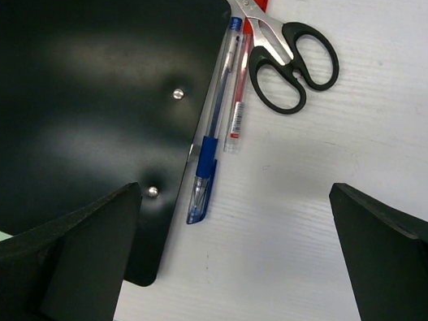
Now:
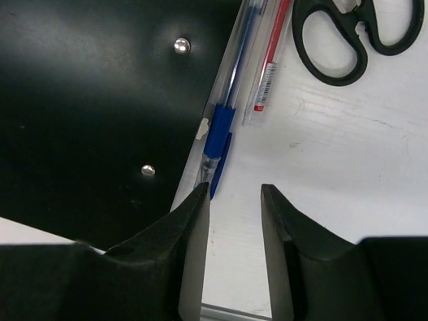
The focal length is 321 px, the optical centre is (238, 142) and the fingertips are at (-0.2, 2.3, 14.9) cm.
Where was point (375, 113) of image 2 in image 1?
[324, 136]
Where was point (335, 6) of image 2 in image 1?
[275, 60]
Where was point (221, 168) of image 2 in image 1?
[210, 190]
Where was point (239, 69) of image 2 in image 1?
[218, 110]
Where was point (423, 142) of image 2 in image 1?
[369, 157]
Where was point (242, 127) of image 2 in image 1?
[224, 154]
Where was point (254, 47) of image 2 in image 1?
[228, 94]
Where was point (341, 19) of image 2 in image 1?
[282, 68]
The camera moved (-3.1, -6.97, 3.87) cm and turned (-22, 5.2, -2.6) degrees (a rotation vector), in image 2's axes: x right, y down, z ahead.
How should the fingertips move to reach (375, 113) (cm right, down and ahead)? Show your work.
Same point in image 1: (324, 136)
Lens distortion: small
Without the rotation = (324, 136) rotated by (22, -5.2, 2.6) degrees = (302, 10)
Disparity in y = 10 - 113 = -103 px
Pixels from centre = 10 - 142 = -132 px
Depth = (focal length · move down - pixels from centre · move ahead) / disparity = (321 · (-6.97) - (-132) · 3.87) / (-103) = (-2237.37 - (-510.84)) / (-103) = -1726.53 / (-103) = 16.8 cm
Right of the camera = (x - centre x) · depth / focal length = (375 - 238) · 16.8 / 321 = 7.2 cm
Down from the camera = (y - centre y) · depth / focal length = (113 - 142) · 16.8 / 321 = -1.5 cm
From the fingertips = (right, down, depth) - fingertips = (7.2, -1.5, 16.8) - (-0.2, 2.3, 14.9) = (7.4, -3.8, 1.9) cm
If I closed now, would that point be between the fingertips? no
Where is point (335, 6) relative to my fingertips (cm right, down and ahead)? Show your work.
Same point in image 1: (275, 60)
Lens distortion: small
Without the rotation = (275, 60) rotated by (22, -5.2, 2.6) degrees = (257, -91)
Disparity in y = -91 - 6 = -97 px
Pixels from centre = -91 - 142 = -233 px
Depth = (focal length · move down - pixels from centre · move ahead) / disparity = (321 · (-6.97) - (-233) · 3.87) / (-97) = (-2237.37 - (-901.71)) / (-97) = -1335.66 / (-97) = 13.8 cm
Right of the camera = (x - centre x) · depth / focal length = (335 - 238) · 13.8 / 321 = 4.2 cm
Down from the camera = (y - centre y) · depth / focal length = (6 - 142) · 13.8 / 321 = -5.8 cm
From the fingertips = (right, down, depth) - fingertips = (4.2, -5.8, 13.8) - (-0.2, 2.3, 14.9) = (4.4, -8.1, -1.1) cm
If I closed now, would that point be between the fingertips? no
